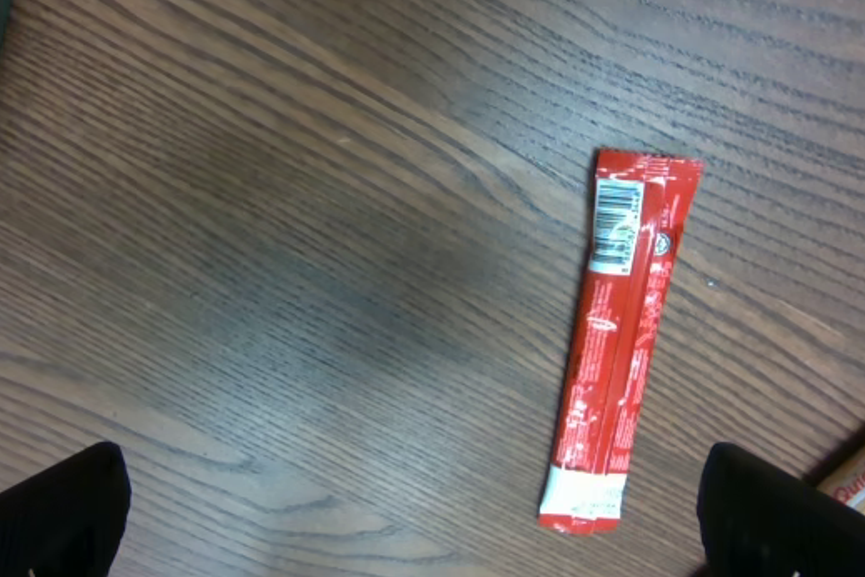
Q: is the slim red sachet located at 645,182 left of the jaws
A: No
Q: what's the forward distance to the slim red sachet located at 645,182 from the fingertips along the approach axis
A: 11.3 centimeters
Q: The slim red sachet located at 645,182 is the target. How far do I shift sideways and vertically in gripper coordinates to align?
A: Right: 8.4 centimeters / up: 2.1 centimeters
